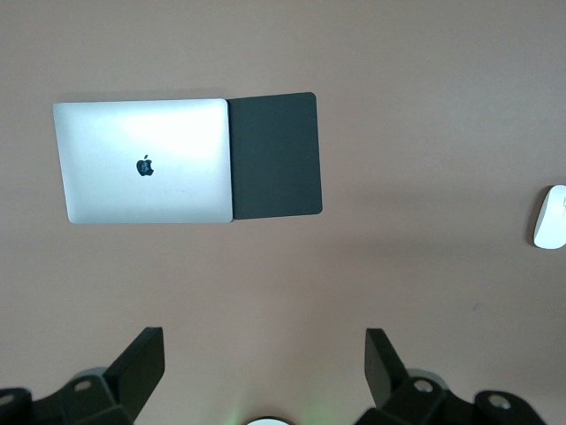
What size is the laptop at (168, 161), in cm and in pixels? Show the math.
Real size ~ 30.2 cm
Edge pixels: (61, 164), (230, 160)
Apparent size = sqrt((230 - 61)**2 + (164 - 160)**2) = 169 px
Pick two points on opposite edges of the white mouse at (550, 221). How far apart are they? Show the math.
Real size ~ 10.4 cm
Edge pixels: (550, 189), (550, 248)
Apparent size = 248 - 189 = 59 px
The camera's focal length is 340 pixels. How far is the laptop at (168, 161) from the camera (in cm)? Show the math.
Distance = focal length * real size / apparent size = 340 * 30.2 / 169 = 60.8 cm
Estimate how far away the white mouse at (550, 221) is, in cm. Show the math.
Distance = focal length * real size / apparent size = 340 * 10.4 / 59 = 59.9 cm
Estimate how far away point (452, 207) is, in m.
0.60
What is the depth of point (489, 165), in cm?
58.9
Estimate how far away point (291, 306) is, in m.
0.65
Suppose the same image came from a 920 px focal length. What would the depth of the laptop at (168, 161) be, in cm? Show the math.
Distance = focal length * real size / apparent size = 920 * 30.2 / 169 = 164.4 cm
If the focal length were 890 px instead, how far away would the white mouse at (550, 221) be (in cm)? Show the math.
Distance = focal length * real size / apparent size = 890 * 10.4 / 59 = 156.9 cm
